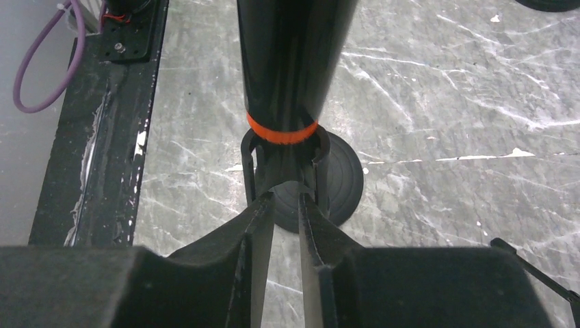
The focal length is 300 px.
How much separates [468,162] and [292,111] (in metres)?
0.28

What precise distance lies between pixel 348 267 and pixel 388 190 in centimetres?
29.4

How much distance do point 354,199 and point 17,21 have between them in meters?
0.55

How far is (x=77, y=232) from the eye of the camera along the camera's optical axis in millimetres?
326

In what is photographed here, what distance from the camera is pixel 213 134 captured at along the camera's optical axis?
35.2 centimetres

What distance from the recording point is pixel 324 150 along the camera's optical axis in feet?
0.51

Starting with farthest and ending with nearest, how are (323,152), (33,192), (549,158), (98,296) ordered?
(33,192)
(549,158)
(323,152)
(98,296)

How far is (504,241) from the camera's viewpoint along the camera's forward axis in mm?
274

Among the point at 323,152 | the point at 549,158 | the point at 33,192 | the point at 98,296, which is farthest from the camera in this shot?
the point at 33,192

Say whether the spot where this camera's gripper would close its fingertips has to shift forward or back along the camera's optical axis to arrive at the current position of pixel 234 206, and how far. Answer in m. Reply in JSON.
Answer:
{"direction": "forward", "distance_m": 0.173}

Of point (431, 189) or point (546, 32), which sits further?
point (546, 32)

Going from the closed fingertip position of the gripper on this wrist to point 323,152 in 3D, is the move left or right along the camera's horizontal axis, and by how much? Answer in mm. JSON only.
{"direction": "right", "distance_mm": 21}

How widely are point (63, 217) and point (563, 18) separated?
2.078 ft

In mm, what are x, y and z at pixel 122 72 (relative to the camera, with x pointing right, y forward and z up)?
(-229, 391, 120)

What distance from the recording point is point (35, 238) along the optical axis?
0.33m

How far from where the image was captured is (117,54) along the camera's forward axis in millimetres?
393

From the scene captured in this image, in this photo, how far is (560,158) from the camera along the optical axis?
0.31m

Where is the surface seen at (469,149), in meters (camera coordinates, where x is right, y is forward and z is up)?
(0.188, 0.318, 0.014)

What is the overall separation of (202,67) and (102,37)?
155mm

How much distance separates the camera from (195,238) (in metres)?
0.32

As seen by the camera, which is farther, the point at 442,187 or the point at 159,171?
the point at 159,171

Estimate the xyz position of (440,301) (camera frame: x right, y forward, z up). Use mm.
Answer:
(15, 30, -14)

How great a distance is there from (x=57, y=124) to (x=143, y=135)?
0.384ft

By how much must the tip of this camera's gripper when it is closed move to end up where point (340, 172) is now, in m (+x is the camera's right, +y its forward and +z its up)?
(0.052, 0.158, 0.009)

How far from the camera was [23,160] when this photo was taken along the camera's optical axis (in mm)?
360

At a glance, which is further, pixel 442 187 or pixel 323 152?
pixel 442 187

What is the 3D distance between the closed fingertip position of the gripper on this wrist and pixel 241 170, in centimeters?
19.3
